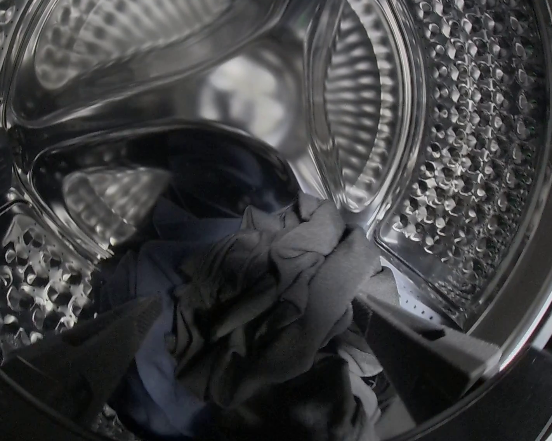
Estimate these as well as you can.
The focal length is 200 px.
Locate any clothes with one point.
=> <295, 261>
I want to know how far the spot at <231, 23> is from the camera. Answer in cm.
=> 10.6 centimetres
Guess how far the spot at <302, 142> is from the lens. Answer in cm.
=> 17.7 centimetres
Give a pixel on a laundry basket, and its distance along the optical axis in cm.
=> I don't see a laundry basket.
